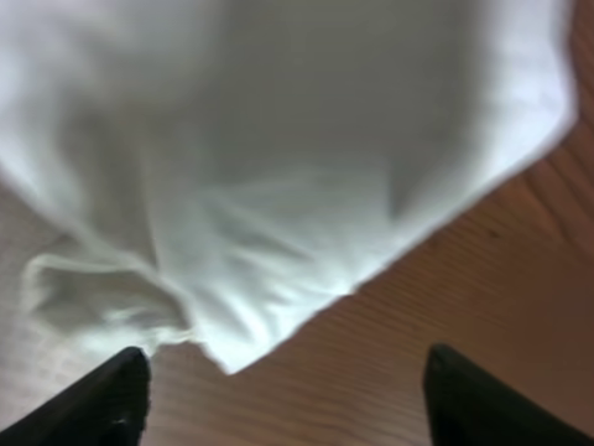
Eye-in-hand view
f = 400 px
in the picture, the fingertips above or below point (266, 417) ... above
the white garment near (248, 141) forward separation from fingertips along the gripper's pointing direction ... 4 inches
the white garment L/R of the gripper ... left
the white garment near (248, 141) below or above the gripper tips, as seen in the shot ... above
